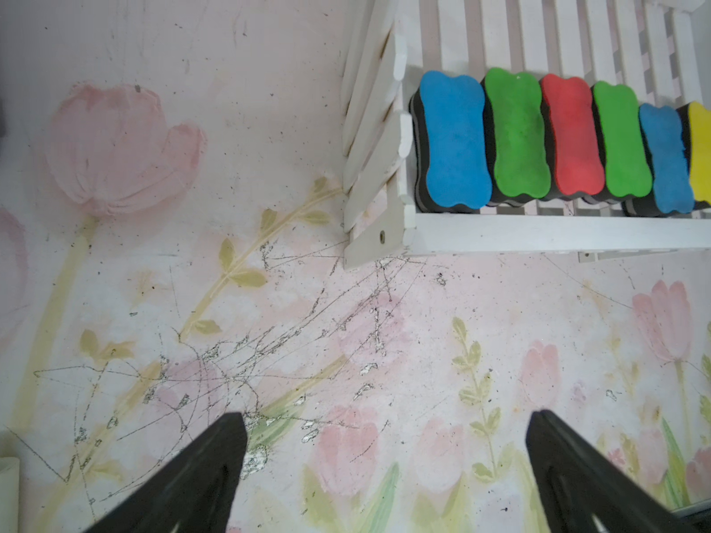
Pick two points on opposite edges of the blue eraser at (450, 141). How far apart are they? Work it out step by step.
Physical size ≈ 7.0 cm
Edge pixels: (447, 76), (455, 212)
Size in pixels = √((455 - 447)² + (212 - 76)²) = 136 px
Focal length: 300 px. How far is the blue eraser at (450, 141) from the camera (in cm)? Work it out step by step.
Distance from the camera = focal length · physical size / size in pixels = 300 · 7.0 / 136 = 15.4 cm
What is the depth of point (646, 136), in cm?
19.7
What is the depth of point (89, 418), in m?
0.226
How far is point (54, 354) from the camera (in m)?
0.225
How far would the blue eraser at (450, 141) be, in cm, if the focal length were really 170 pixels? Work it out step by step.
Distance from the camera = focal length · physical size / size in pixels = 170 · 7.0 / 136 = 8.8 cm
